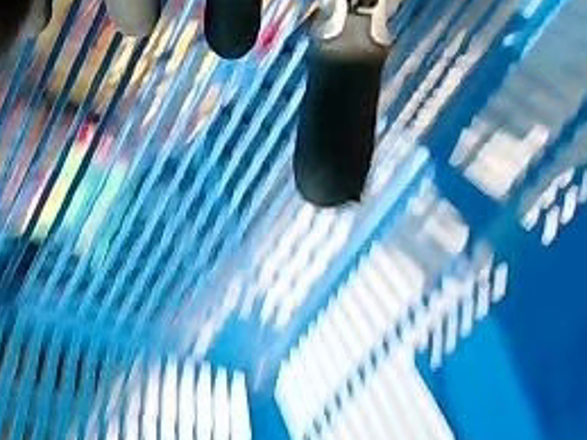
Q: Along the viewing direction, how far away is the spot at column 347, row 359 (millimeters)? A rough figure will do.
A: 382 millimeters.
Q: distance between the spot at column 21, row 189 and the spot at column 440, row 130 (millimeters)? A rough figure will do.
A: 208 millimeters.
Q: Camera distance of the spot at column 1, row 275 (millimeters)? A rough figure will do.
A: 365 millimeters.
